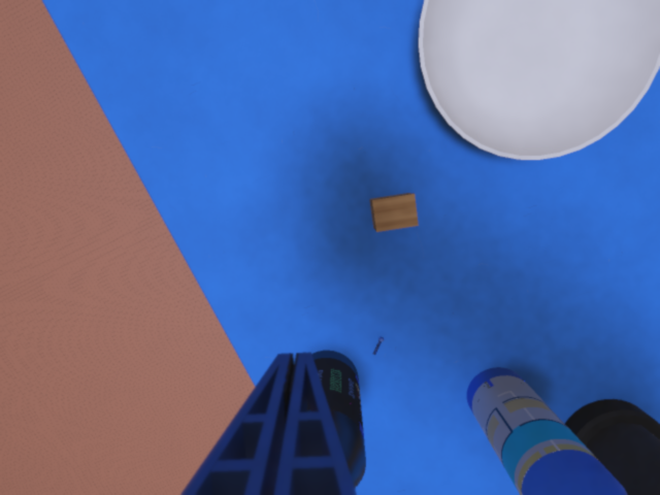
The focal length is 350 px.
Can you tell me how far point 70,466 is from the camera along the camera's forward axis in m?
1.115

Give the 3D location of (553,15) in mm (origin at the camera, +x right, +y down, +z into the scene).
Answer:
(176, -182, 280)

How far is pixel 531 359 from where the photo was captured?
0.335m

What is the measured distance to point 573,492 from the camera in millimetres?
209

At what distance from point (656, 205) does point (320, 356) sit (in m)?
0.322

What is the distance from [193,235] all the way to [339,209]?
13.5 cm

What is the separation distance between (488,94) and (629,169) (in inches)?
5.47

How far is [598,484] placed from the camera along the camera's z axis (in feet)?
0.686

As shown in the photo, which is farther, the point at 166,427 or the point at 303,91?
the point at 166,427

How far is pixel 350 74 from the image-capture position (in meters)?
0.295

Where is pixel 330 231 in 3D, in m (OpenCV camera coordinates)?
(0.000, -0.014, 0.319)

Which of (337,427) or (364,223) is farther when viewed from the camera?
(364,223)

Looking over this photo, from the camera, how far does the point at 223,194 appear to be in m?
0.316

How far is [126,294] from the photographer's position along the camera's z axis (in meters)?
1.009

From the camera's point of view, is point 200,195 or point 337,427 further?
point 200,195

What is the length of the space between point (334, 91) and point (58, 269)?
106.2 centimetres

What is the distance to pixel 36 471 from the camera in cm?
112.2
